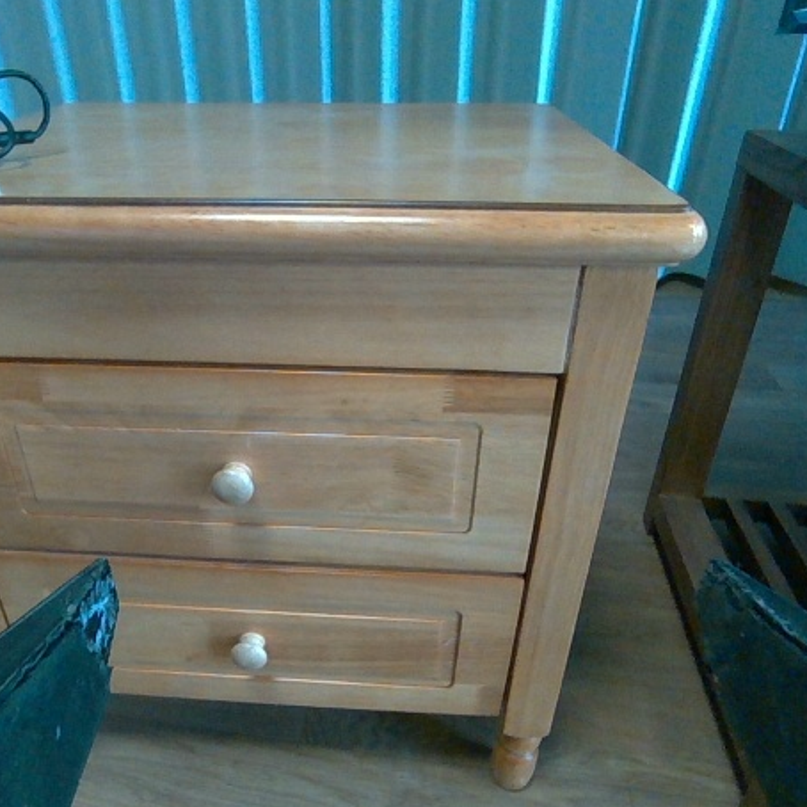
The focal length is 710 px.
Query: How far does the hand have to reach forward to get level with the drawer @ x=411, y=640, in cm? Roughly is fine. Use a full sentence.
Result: The approach-axis offset between the TCP and the drawer @ x=411, y=640 is 28 centimeters.
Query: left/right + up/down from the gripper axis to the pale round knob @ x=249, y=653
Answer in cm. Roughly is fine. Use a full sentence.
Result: In the gripper's frame, pointing the fingers straight at the pale round knob @ x=249, y=653 calls for a shift of 7 centimeters to the left and 32 centimeters down.
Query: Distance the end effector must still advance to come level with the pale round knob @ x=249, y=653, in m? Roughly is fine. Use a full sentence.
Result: The approach depth from the fingertips to the pale round knob @ x=249, y=653 is about 0.27 meters.
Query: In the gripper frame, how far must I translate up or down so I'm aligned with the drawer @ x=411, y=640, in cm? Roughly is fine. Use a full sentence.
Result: The TCP, moving up or down in the end effector's frame to center on the drawer @ x=411, y=640, needs to go 32 centimeters down.
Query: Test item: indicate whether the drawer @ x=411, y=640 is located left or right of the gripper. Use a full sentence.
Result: The side of the gripper that the drawer @ x=411, y=640 is on is the right.
